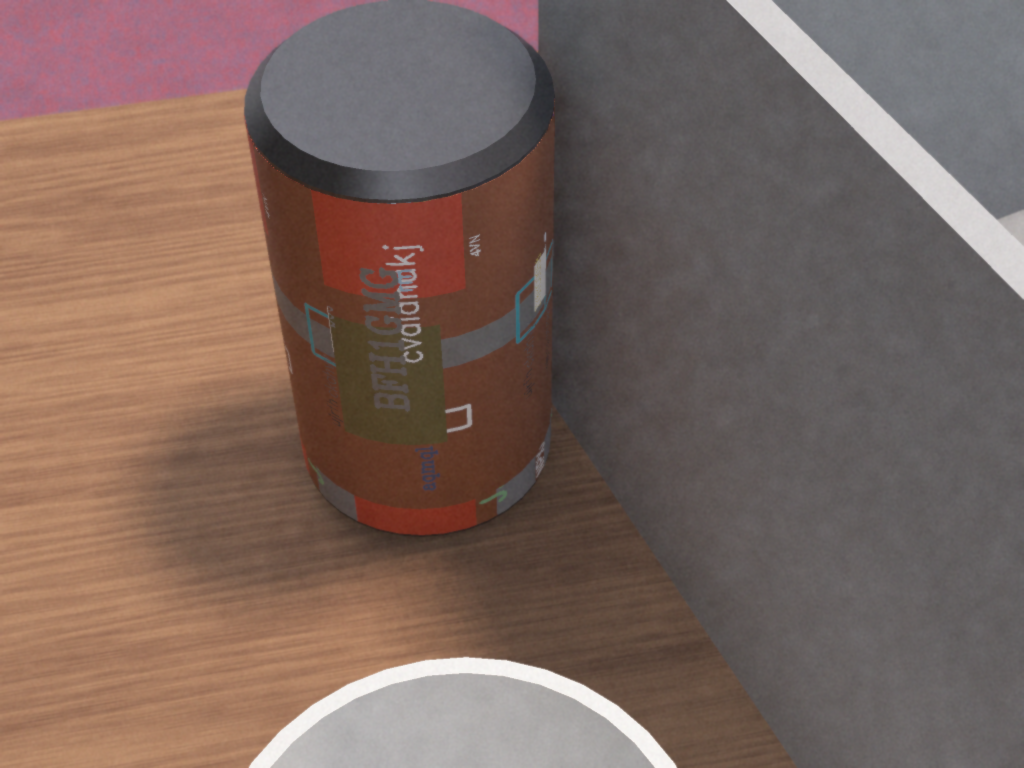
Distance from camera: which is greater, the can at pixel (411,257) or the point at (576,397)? The more distant is the point at (576,397).
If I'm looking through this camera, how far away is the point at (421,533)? 15.7 inches.
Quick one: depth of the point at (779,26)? The depth is 10.4 inches.
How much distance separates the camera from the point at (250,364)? About 17.5 inches.
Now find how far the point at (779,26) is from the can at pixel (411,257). Close to 3.8 inches.
